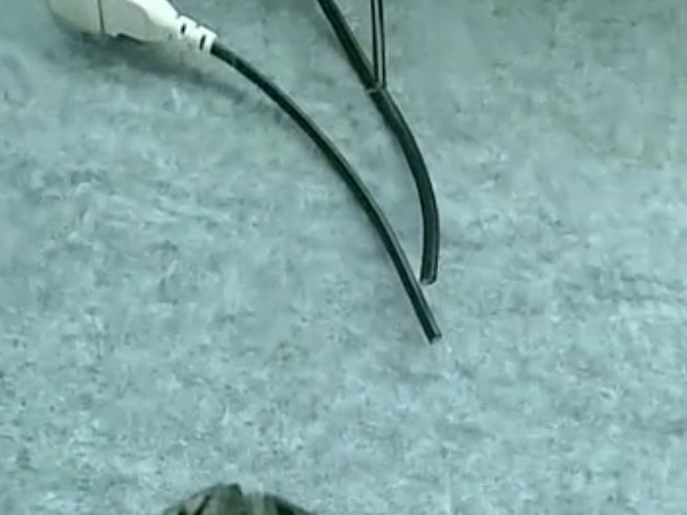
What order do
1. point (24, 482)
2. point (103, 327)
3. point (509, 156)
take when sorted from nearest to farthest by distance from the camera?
point (24, 482)
point (103, 327)
point (509, 156)

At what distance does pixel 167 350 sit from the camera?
0.263 m

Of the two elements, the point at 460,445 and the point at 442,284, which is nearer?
the point at 460,445

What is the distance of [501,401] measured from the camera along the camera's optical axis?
0.264m

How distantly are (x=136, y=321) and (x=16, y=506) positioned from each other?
6.3 centimetres

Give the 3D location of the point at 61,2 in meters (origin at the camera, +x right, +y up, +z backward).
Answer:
(-0.093, 0.084, -0.299)

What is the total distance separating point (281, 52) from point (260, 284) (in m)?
0.086

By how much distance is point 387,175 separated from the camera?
29.3 cm

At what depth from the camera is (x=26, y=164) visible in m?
0.285

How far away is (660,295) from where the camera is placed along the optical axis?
0.927ft

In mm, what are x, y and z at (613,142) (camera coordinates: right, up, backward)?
(90, 38, -305)

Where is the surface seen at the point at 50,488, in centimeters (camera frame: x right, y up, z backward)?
(-8.3, -6.5, -24.4)

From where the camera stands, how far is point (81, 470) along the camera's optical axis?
24.6 cm

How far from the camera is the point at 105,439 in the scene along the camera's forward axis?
0.250 meters

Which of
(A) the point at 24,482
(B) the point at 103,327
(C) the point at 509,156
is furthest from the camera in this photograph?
(C) the point at 509,156

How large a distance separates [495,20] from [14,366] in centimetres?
20.0

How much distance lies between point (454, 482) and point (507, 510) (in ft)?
0.055

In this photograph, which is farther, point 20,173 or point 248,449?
point 20,173

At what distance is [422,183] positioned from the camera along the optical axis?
279mm

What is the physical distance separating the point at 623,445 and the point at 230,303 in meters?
0.125

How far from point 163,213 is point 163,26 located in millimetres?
61

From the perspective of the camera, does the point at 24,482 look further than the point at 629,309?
No

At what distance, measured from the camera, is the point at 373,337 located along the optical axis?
0.883ft
